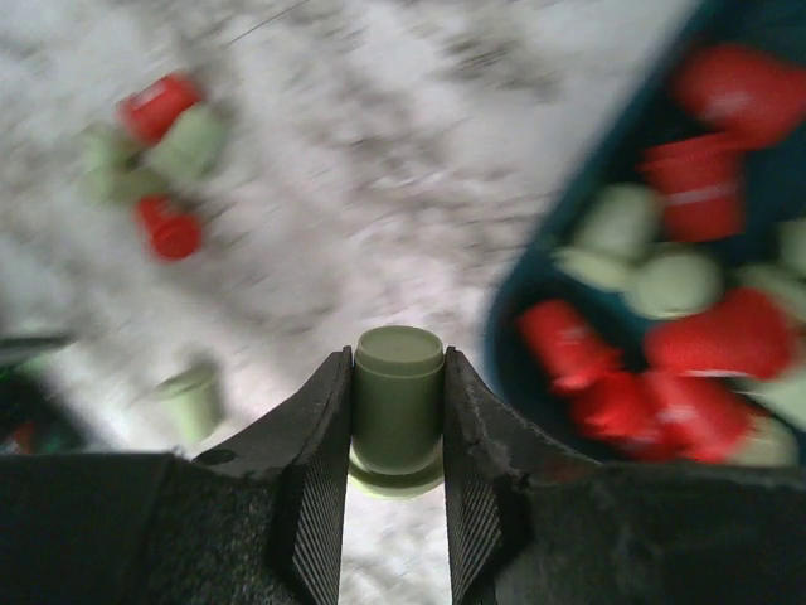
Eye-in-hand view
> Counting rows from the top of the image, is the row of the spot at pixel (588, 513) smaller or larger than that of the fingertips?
larger
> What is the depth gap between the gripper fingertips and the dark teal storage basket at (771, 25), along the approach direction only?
about 146 mm
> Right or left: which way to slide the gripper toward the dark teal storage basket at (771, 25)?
right
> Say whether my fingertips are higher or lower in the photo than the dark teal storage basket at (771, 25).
lower
